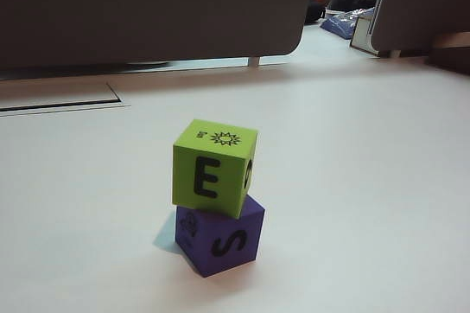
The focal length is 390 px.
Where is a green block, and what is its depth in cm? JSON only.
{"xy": [214, 175], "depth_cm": 26.9}
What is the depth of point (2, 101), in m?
0.570
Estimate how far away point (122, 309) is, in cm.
27.4
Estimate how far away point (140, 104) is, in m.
0.601
